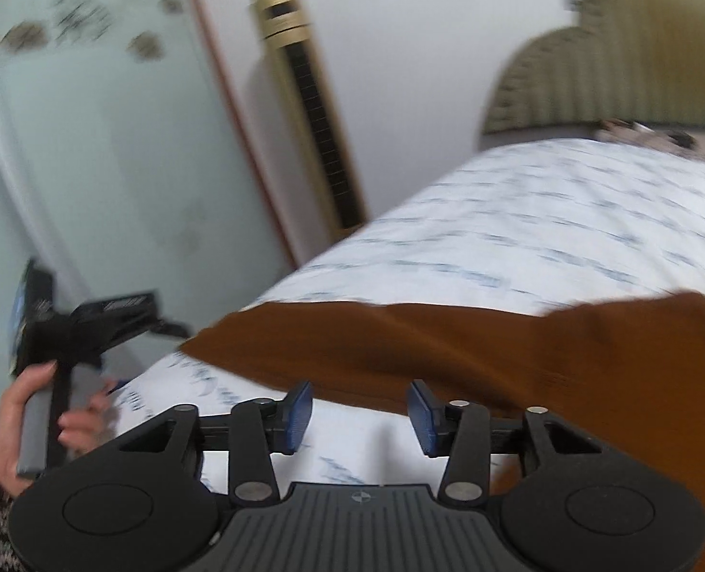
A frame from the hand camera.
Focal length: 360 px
> Looking from the camera, how much further away is the spot at 293,234 than the spot at 149,375, in cm? Roughly is fine. Format: JSON
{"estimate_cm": 94}
> The spot at 493,204 or the spot at 657,250, which one's closer? Format: JSON
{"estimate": "spot at 657,250"}
> Check whether the distance from the camera to the spot at 390,167 exceeds 200 centimetres. Format: JSON
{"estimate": false}
> Taking 1.8 centimetres as the threshold, is the spot at 402,554 beyond it from the camera? Format: JSON
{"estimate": true}
> How far into the scene is the spot at 365,335, counting from the camera, in cm? Roughly is fine. Format: JSON
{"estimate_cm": 28}
